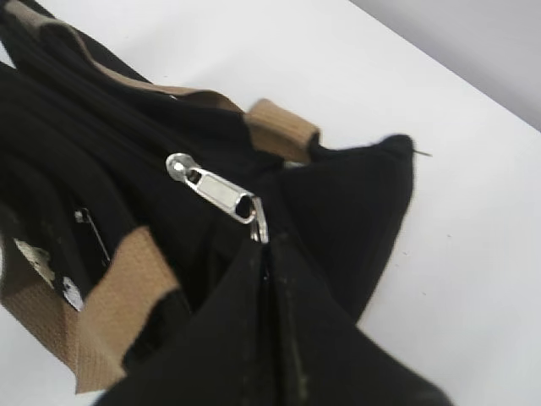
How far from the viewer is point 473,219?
31.4cm

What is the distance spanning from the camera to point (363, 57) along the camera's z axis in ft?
1.229

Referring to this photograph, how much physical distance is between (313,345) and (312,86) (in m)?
0.321

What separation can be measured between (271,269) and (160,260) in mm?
51

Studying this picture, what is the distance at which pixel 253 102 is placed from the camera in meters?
0.366

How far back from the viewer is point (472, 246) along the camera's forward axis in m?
0.307

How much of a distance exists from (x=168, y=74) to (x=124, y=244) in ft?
0.904

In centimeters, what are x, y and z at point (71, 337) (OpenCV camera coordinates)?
(-12.2, 9.1, 25.3)

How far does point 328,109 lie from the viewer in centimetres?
35.8

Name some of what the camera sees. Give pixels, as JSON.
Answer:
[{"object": "silver zipper", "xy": [216, 190]}]

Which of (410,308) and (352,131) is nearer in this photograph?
(410,308)

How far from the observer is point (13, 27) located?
0.178 meters

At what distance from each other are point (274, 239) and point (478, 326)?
234 mm

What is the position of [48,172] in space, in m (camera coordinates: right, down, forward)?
(-0.098, -0.007, 0.183)

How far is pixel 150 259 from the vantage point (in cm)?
13.6

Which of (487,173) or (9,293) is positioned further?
(487,173)

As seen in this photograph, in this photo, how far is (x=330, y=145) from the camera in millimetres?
345

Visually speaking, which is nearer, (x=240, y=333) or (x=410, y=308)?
(x=240, y=333)
